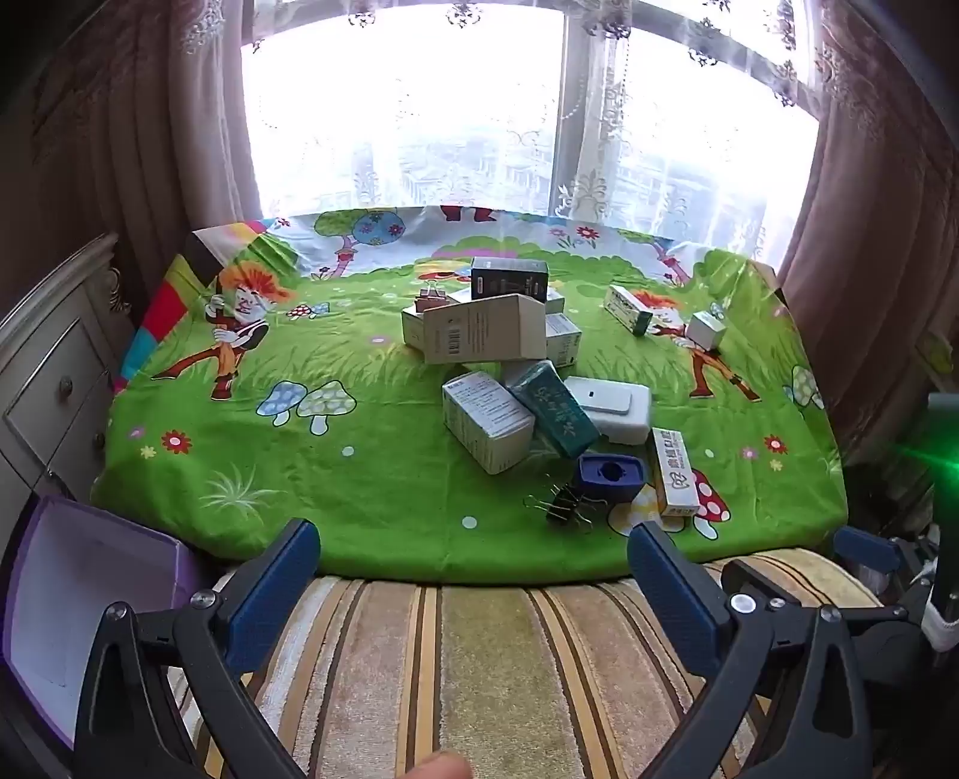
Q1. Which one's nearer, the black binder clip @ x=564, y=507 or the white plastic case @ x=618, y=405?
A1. The black binder clip is closest.

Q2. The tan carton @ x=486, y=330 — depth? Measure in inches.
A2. 11.4 inches or so.

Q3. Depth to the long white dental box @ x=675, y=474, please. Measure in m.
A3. Roughly 0.257 metres from the viewpoint.

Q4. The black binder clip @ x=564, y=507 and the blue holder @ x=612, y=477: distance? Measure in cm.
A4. Just about 4.1 centimetres.

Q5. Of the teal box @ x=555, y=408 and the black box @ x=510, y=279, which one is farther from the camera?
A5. The black box.

